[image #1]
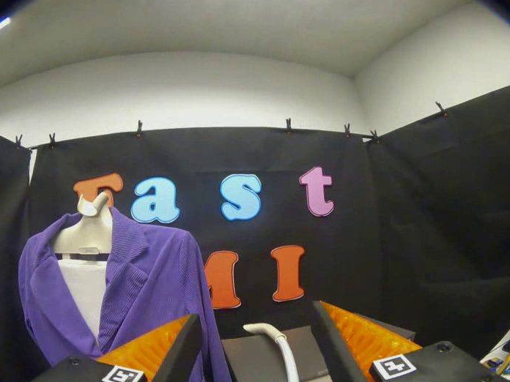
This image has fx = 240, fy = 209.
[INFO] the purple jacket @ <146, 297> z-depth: 14 inches
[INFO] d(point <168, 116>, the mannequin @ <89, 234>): 44 inches
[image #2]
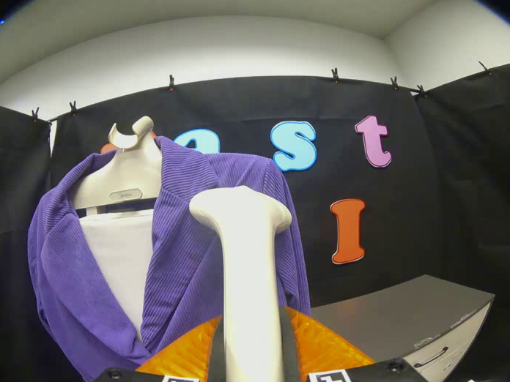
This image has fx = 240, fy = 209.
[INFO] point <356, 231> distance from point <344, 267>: 8 inches
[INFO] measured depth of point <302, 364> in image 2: 3 inches
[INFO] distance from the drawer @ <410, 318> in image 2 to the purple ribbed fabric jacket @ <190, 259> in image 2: 21 inches
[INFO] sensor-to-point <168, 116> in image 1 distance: 52 inches
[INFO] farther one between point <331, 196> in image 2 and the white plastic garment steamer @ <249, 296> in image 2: point <331, 196> in image 2
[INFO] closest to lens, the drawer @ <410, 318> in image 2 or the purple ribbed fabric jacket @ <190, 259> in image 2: the purple ribbed fabric jacket
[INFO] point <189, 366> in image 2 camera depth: 3 inches
